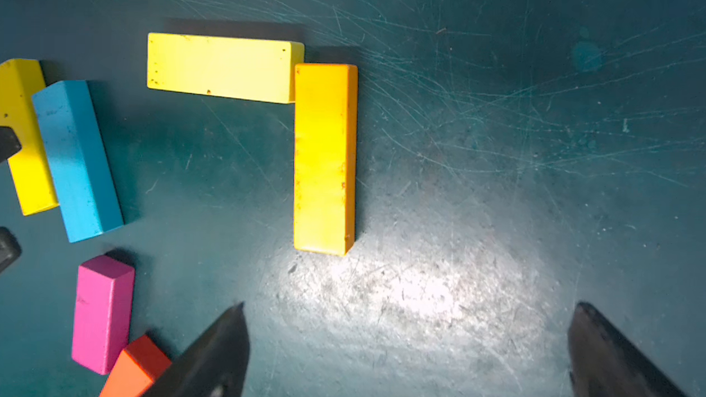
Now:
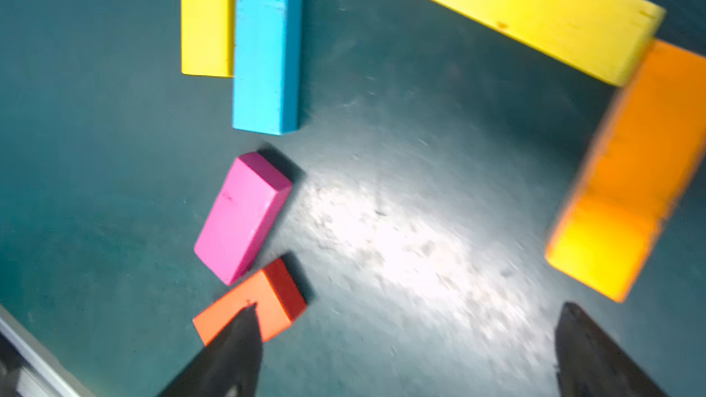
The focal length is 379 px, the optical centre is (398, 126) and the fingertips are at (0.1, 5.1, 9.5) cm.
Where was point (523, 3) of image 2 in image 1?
[216, 71]
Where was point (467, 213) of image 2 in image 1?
[254, 235]
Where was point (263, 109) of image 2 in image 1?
[85, 218]
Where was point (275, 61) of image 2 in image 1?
[82, 178]
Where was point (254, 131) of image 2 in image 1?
[86, 238]
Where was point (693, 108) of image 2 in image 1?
[333, 100]
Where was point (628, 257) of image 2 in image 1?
[339, 221]
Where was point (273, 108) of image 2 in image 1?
[91, 214]
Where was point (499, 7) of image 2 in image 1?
[204, 79]
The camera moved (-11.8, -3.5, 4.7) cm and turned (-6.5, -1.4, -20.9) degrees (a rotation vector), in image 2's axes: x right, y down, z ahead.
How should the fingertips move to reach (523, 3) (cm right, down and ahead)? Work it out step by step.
In image 1: (216, 71)
Lens distortion: small
With the camera's turn undone = (216, 71) rotated by (6.5, 1.4, 20.9) degrees = (261, -34)
Shift in x = 261 - 523 = -262 px
Pixels from centre = 261 - 398 = -137 px
Depth = (focal length * move right - pixels from centre * move ahead) / shift = (379 * (-11.8) - (-137) * 4.7) / (-262) = (-4472.2 - (-643.9)) / (-262) = -3828.3 / (-262) = 14.6 cm
Right of the camera ≈ 4.8 cm
Down from the camera ≈ -4.4 cm
Offset = (right, down, depth) - fingertips = (4.8, -4.4, 14.6) - (0.1, 5.1, 9.5) = (4.7, -9.5, 5.1) cm
Would the fingertips close on that exact spot? no
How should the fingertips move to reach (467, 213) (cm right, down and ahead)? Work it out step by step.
In image 1: (254, 235)
Lens distortion: small
With the camera's turn undone = (254, 235) rotated by (6.5, 1.4, 20.9) degrees = (246, 135)
Shift in x = 246 - 467 = -221 px
Pixels from centre = 246 - 398 = -152 px
Depth = (focal length * move right - pixels from centre * move ahead) / shift = (379 * (-11.8) - (-152) * 4.7) / (-221) = (-4472.2 - (-714.4)) / (-221) = -3757.8 / (-221) = 17.0 cm
Right of the camera ≈ 3.1 cm
Down from the camera ≈ 3.6 cm
Offset = (right, down, depth) - fingertips = (3.1, 3.6, 17.0) - (0.1, 5.1, 9.5) = (3.0, -1.5, 7.5) cm
Would the fingertips close on that exact spot? no
